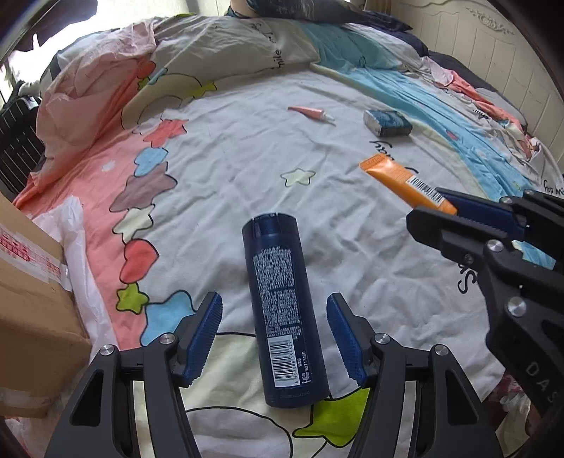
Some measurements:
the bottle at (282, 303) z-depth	0.127 meters
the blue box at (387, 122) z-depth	0.233 meters
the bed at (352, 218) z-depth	0.183 meters
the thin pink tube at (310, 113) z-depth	0.266 meters
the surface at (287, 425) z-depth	0.112 meters
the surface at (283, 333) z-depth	0.120 meters
